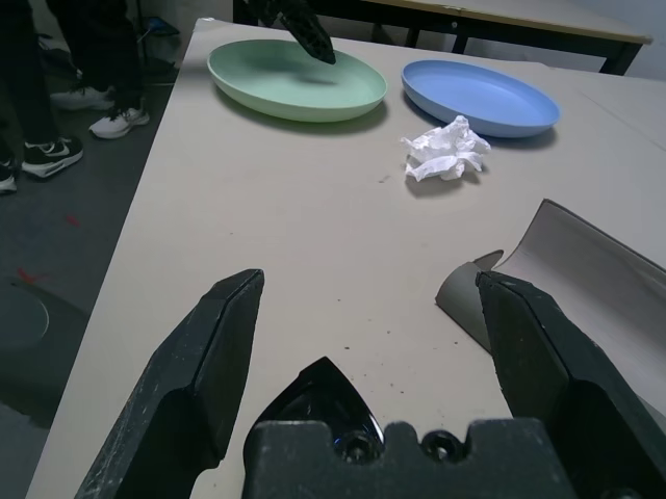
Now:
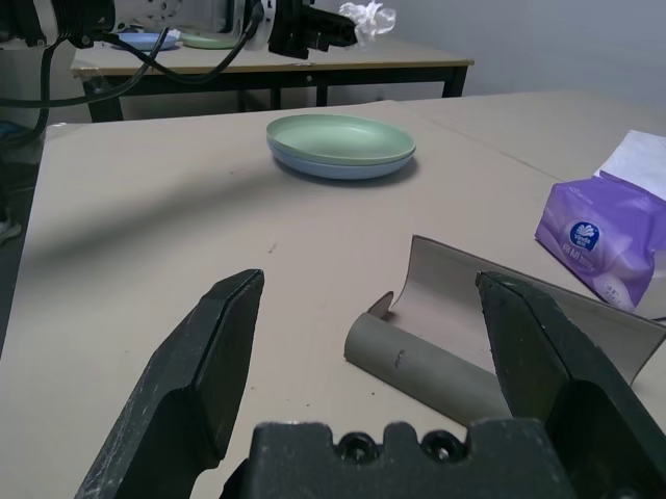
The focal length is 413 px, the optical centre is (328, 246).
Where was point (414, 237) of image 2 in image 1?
[545, 201]
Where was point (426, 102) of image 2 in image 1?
[580, 73]
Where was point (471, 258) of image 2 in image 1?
[602, 240]
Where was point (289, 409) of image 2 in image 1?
[372, 329]
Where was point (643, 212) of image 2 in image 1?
out of view
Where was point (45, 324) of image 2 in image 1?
[172, 192]
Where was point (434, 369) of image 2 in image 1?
hidden
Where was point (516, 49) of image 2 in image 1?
out of view
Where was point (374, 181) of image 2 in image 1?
[503, 142]
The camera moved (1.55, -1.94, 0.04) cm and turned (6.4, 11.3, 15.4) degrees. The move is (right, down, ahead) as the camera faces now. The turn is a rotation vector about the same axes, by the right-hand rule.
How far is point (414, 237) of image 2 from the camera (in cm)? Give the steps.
Same point in image 1: (545, 201)
Lens distortion: small
With the camera's turn undone = (545, 201) rotated by (-6.4, -11.3, -15.4) degrees = (437, 208)
Disparity in y = 208 − 237 = -29 px
Pixels from centre = 208 − 246 = -38 px
Depth = (focal length × move down − pixels from centre × move ahead) / disparity = (413 × (-1.94) − (-38) × 0.04) / (-29) = (-801.22 − (-1.52)) / (-29) = -799.7 / (-29) = 27.6 cm
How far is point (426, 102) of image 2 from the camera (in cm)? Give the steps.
Same point in image 1: (580, 73)
Lens distortion: small
With the camera's turn undone = (580, 73) rotated by (-6.4, -11.3, -15.4) degrees = (431, 93)
Disparity in y = 93 − 102 = -9 px, too small to triangulate
Depth ≈ 83.9 cm
